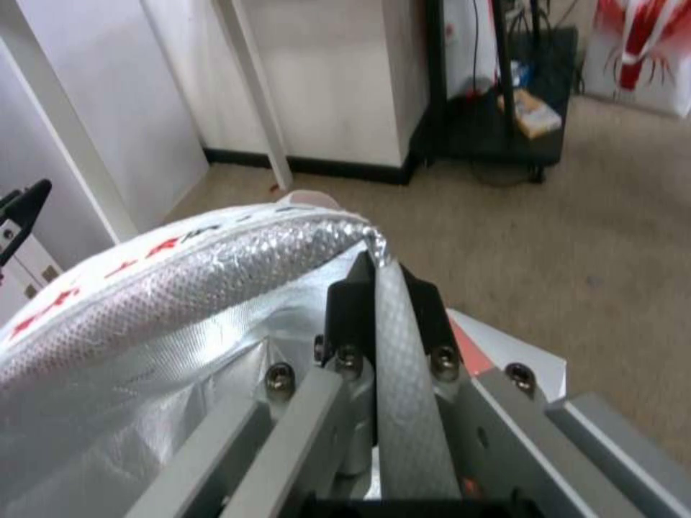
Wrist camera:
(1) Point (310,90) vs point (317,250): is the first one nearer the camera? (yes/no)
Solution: No.
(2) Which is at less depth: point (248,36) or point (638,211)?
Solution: Point (638,211).
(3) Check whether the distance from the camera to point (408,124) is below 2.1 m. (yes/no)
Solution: Yes.
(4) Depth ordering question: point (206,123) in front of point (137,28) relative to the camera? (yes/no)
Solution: No.
